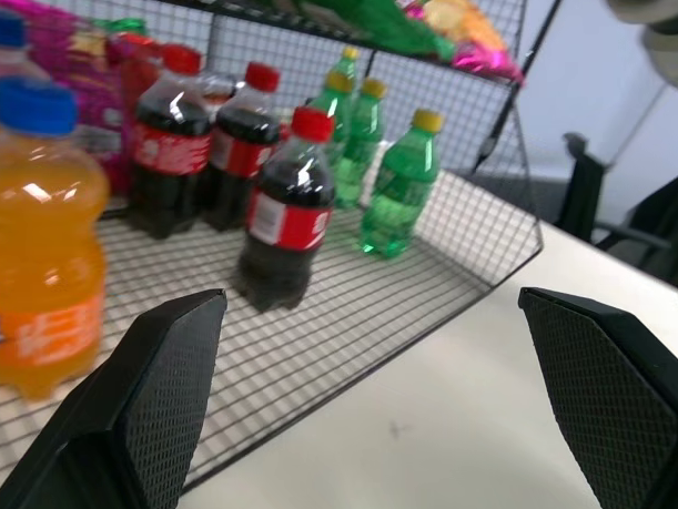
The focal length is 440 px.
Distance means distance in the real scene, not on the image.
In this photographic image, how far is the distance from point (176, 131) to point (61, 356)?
0.179 metres

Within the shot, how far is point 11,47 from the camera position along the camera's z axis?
234mm

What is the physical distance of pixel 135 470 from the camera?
2.34 inches

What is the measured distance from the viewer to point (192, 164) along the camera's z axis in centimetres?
34.0

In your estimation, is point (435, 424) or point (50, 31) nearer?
point (435, 424)

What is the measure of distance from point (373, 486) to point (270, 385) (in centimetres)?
8.7

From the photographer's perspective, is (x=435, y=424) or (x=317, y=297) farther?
(x=317, y=297)

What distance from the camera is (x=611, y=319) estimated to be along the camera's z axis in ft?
0.247

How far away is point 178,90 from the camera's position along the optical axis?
32.1 cm

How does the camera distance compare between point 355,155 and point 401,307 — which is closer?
point 401,307

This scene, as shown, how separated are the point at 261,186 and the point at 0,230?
15.2 cm

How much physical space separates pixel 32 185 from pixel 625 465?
0.686 feet

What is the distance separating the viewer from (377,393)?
30.2 cm

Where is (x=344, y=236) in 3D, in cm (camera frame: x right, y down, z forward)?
(0.6, -1.9, 48.8)

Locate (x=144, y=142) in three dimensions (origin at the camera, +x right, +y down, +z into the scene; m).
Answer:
(-0.145, -0.084, 0.323)

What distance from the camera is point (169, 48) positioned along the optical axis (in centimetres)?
31.8

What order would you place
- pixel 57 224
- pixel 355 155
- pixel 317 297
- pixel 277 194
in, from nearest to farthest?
pixel 57 224 → pixel 277 194 → pixel 317 297 → pixel 355 155

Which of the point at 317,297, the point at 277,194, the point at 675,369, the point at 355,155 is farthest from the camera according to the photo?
the point at 355,155

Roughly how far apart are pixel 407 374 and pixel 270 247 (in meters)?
0.139

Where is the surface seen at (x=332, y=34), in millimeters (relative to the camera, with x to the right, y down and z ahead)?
(-4, -127, 252)

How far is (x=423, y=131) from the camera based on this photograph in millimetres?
418

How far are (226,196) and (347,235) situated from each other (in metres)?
0.153

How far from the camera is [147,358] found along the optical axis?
6.7 centimetres
